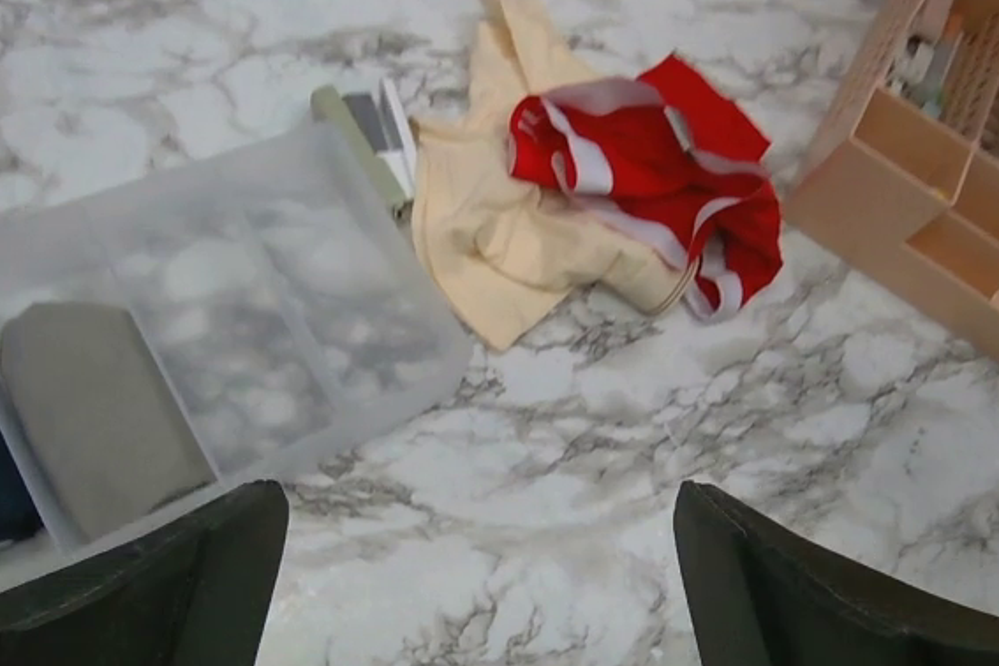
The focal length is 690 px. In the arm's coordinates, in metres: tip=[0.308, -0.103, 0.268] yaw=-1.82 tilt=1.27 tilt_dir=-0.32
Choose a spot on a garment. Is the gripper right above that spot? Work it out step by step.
Garment: pixel (110, 437)
Going straight down, the gripper lands at: (395, 618)
Gap right in the picture ≈ -0.145 m
Gap up in the picture ≈ 0.076 m
Picture right, in the arm's axes = (cos(yaw), sin(yaw)) = (cos(-1.82), sin(-1.82)) = (-0.247, -0.969)
Picture up, in the arm's axes = (-sin(yaw), cos(yaw)) = (0.969, -0.247)
Move = gap right × picture right + gap up × picture up = -0.145 × (-0.247, -0.969) + 0.076 × (0.969, -0.247) = (0.109, 0.122) m
New position = tip + move = (0.308, -0.103) + (0.109, 0.122) = (0.417, 0.019) m
Length of the move = √(0.109² + 0.122²) = 0.164 m
Lined up (within 0.02 m)? 0.164 ≥ 0.02, so no
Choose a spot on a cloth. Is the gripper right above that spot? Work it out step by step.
Cloth: pixel (654, 152)
Going straight down, the gripper lands at: (395, 618)
Gap right in the picture ≈ 0.149 m
Gap up in the picture ≈ 0.298 m
Picture right, in the arm's axes = (cos(yaw), sin(yaw)) = (cos(-1.82), sin(-1.82)) = (-0.247, -0.969)
Picture up, in the arm's axes = (-sin(yaw), cos(yaw)) = (0.969, -0.247)
Move = gap right × picture right + gap up × picture up = 0.149 × (-0.247, -0.969) + 0.298 × (0.969, -0.247) = (0.252, -0.218) m
New position = tip + move = (0.308, -0.103) + (0.252, -0.218) = (0.560, -0.321) m
Length of the move = √(0.252² + (-0.218)²) = 0.333 m
Lined up (within 0.02 m)? 0.333 ≥ 0.02, so no
